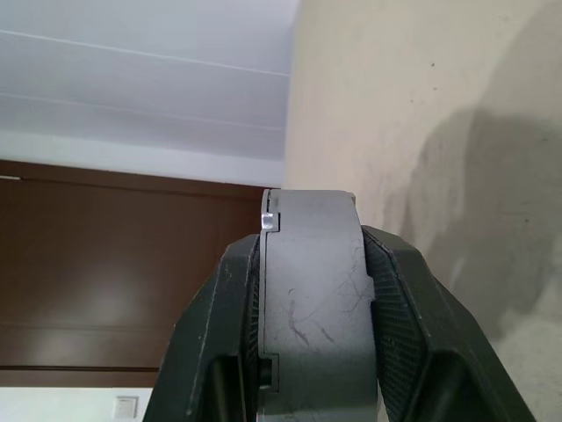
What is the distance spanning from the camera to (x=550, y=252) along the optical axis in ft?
0.30

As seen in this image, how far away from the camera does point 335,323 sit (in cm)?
7.4

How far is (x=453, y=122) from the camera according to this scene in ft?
0.46

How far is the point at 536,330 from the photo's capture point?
93 mm

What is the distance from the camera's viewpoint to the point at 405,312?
0.206 ft

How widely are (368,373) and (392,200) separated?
0.14 m

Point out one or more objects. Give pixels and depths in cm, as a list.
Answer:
- housing (312, 291): 7.7 cm

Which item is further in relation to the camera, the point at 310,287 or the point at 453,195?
the point at 453,195

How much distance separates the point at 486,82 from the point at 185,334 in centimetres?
13.1

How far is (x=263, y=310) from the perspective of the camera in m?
0.07

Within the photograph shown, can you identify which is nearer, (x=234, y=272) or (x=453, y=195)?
(x=234, y=272)

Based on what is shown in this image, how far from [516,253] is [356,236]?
0.05 m

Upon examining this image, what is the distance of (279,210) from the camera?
9.4cm

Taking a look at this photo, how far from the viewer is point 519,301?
3.86 inches

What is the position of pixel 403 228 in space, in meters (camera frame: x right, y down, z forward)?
(0.064, 0.009, 0.175)

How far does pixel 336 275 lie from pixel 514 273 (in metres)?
0.06

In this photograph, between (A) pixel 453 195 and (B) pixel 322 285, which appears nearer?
(B) pixel 322 285

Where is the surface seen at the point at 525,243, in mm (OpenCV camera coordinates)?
(71, 9, 98)
